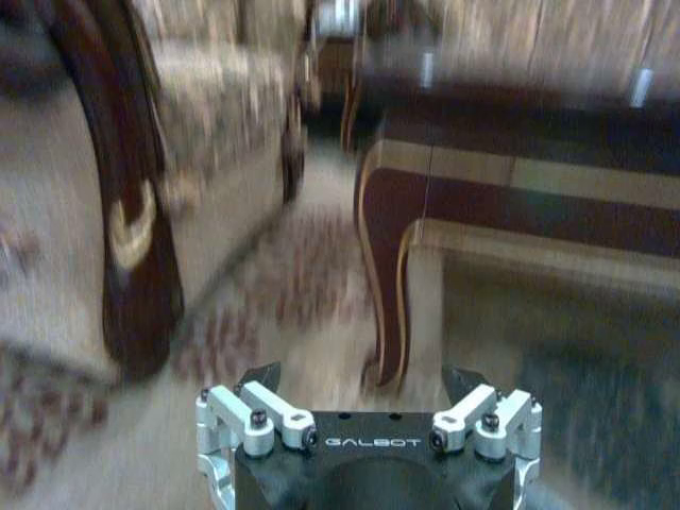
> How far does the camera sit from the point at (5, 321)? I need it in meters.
Roughly 0.670 m from the viewpoint.
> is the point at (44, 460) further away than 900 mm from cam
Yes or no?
No.
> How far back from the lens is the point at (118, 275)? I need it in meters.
That's 0.622 m.
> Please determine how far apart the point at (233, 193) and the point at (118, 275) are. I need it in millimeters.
About 394 mm.
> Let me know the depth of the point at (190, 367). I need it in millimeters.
I'd say 788 mm.
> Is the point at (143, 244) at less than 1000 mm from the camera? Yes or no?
Yes.
